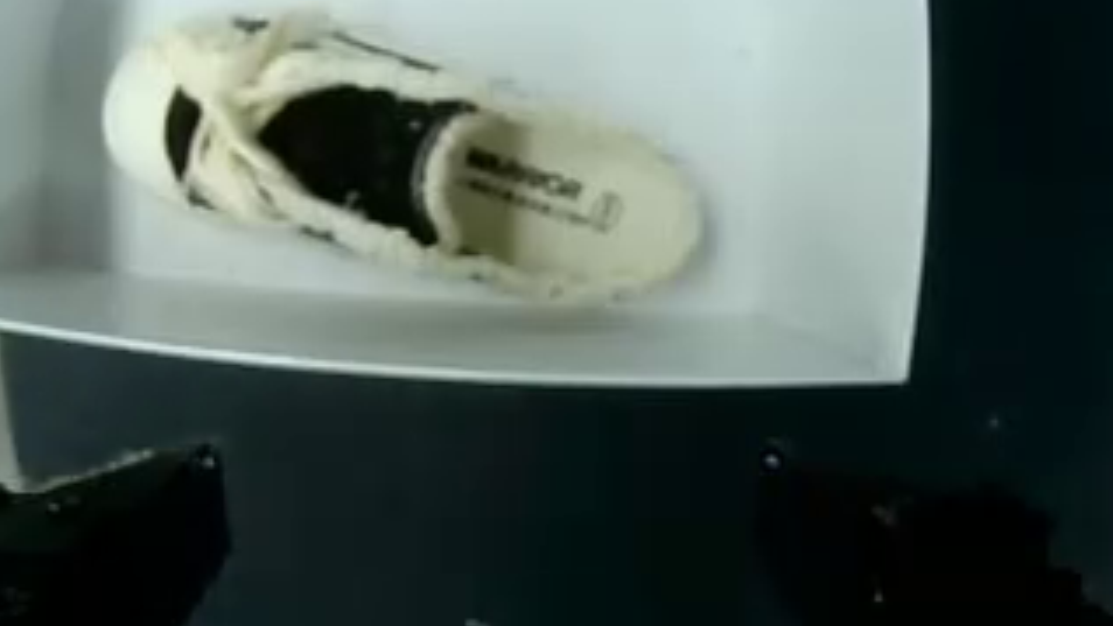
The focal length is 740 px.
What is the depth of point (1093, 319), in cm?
35.2
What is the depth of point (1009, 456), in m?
0.352
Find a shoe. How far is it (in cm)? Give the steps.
Location: (313, 131)
Edges: (374, 261), (431, 66)
Span in the image = √((431 − 374)² + (261 − 66)²) = 203 px
Real span ≈ 7.8 cm
Distance from the camera = focal length × real span ÷ span in the image = 740 × 7.8 ÷ 203 = 28.4 cm
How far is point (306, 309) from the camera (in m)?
0.294
